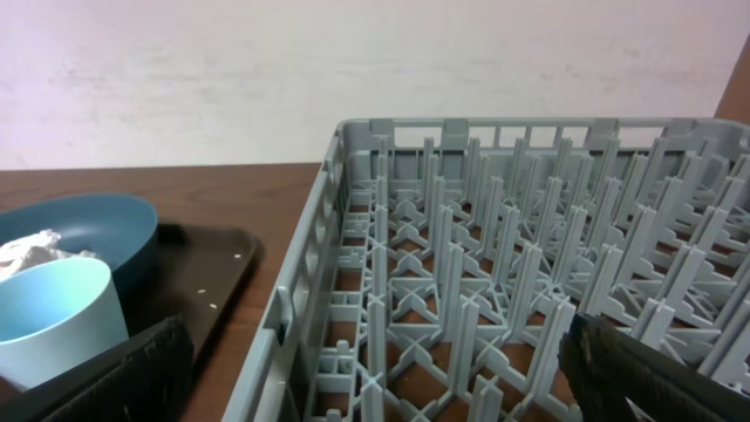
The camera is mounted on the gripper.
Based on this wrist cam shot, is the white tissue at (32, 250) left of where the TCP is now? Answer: Yes.
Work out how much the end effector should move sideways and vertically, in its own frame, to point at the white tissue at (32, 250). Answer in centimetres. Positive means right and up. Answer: (-28.7, -9.2)
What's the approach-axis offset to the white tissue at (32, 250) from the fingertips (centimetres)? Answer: 20.0
